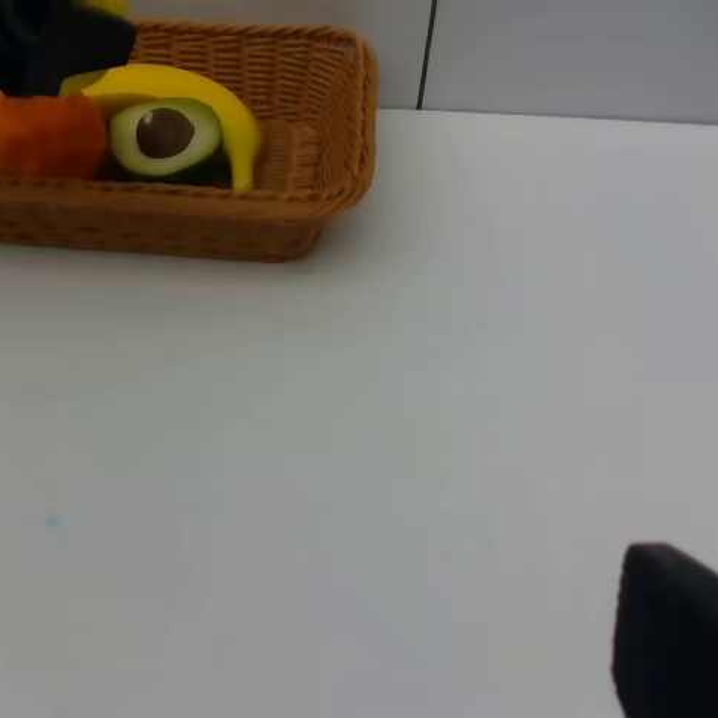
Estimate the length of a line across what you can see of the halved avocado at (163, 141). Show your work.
Actual size ≈ 7.3 cm
Edge pixels: (109, 141), (222, 141)
Size in the image = 222 - 109 = 113 px
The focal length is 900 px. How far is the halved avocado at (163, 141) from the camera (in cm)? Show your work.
Distance = focal length * actual size / size in the image = 900 * 7.3 / 113 = 58.1 cm
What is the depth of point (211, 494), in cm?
44.5
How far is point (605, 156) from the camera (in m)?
0.64
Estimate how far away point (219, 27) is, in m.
0.61
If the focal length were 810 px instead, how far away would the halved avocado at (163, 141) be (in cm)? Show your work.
Distance = focal length * actual size / size in the image = 810 * 7.3 / 113 = 52.3 cm
